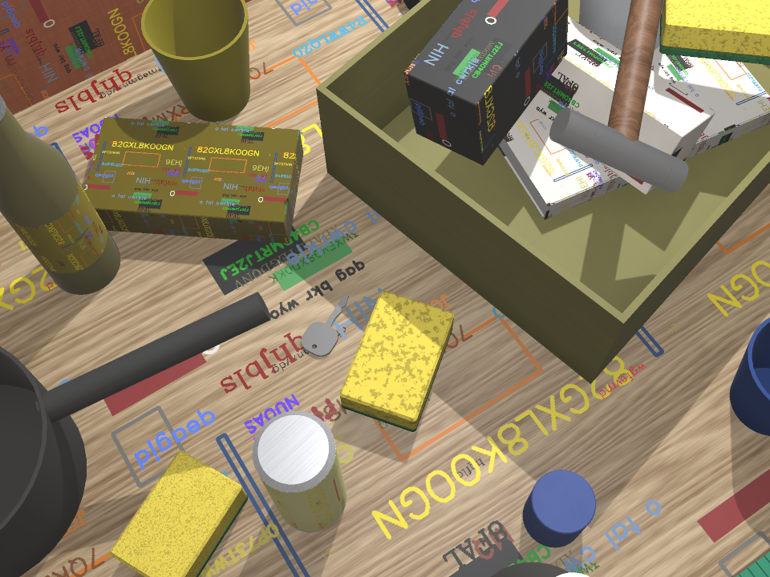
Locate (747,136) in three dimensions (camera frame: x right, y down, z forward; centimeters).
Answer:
(33.3, -13.9, 82.4)

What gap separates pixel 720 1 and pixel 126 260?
55.2 centimetres

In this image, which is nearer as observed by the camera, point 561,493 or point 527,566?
point 527,566

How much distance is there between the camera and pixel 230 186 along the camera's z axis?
2.522 feet

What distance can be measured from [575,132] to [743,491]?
11.86 inches

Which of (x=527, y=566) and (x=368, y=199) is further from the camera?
(x=368, y=199)

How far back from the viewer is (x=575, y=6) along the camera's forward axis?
0.90m

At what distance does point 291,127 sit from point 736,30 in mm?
393

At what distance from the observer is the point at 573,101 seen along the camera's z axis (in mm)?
770

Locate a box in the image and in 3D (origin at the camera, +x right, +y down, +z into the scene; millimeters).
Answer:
(196,179), at (-162, -94, 773)

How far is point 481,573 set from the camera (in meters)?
0.66

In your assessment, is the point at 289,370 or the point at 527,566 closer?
the point at 527,566

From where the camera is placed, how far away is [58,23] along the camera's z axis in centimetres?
94.4

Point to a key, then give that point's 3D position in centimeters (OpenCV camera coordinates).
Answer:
(323, 333), at (-5.1, 3.8, 74.4)

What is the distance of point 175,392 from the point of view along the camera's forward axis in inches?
28.61

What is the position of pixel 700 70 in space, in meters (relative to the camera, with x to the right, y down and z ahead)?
(0.291, -0.201, 0.829)

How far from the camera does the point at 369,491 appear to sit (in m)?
0.69

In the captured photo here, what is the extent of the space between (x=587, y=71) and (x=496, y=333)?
0.23m

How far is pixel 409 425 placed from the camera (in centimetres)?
69.4
